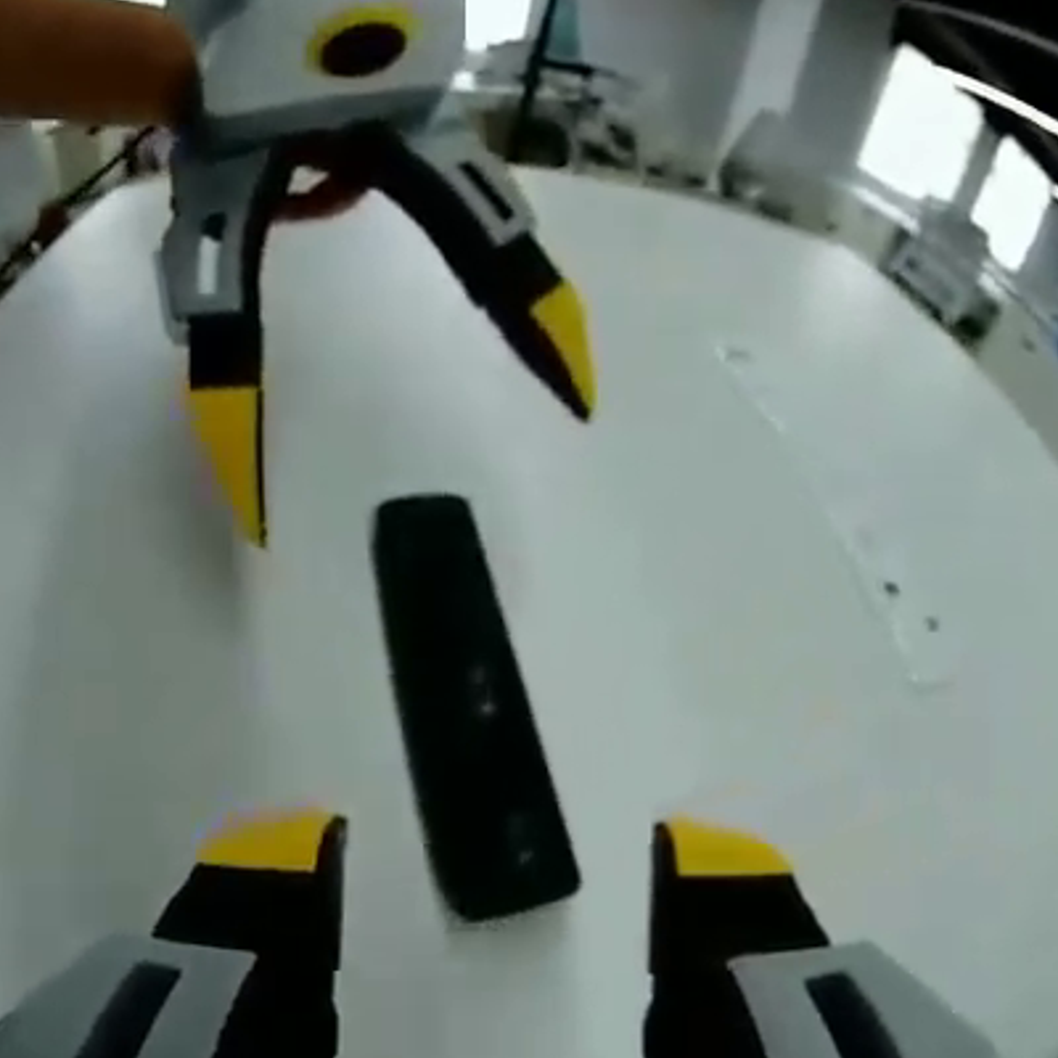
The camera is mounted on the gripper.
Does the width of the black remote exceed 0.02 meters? yes
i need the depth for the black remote That's 0.140 meters.
